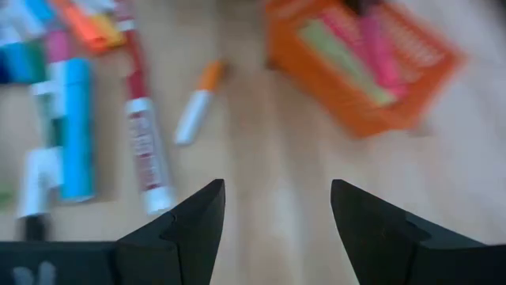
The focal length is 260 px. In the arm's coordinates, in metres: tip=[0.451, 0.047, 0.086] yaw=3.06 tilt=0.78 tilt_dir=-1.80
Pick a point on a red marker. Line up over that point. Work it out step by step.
Red marker: pixel (159, 189)
Going straight down, the gripper lands at: (248, 217)
Offset right in the image ≈ -0.067 m
Offset up in the image ≈ 0.017 m
Image right, in the arm's axes = (cos(yaw), sin(yaw)) = (cos(3.06), sin(3.06)) = (-0.997, 0.082)
Image up, in the arm's axes = (-sin(yaw), cos(yaw)) = (-0.082, -0.997)
Move = offset right · image right + offset up · image up = -0.067 · (-0.997, 0.082) + 0.017 · (-0.082, -0.997) = (0.065, -0.022) m
Goal = tip + move = (0.451, 0.047) + (0.065, -0.022) = (0.516, 0.025) m
Length of the move = √(0.065² + (-0.022)²) = 0.069 m
Lined up before moving (within 0.02 m)? 0.069 ≥ 0.02, so no
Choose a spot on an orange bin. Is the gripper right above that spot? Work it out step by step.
Orange bin: pixel (429, 59)
Going straight down, the gripper lands at: (248, 217)
Offset right in the image ≈ 0.167 m
Offset up in the image ≈ 0.142 m
Image right, in the arm's axes = (cos(yaw), sin(yaw)) = (cos(3.06), sin(3.06)) = (-0.997, 0.082)
Image up, in the arm's axes = (-sin(yaw), cos(yaw)) = (-0.082, -0.997)
Move = offset right · image right + offset up · image up = 0.167 · (-0.997, 0.082) + 0.142 · (-0.082, -0.997) = (-0.178, -0.128) m
Goal = tip + move = (0.451, 0.047) + (-0.178, -0.128) = (0.273, -0.081) m
Length of the move = √((-0.178)² + (-0.128)²) = 0.219 m
Lined up (within 0.02 m)? 0.219 ≥ 0.02, so no
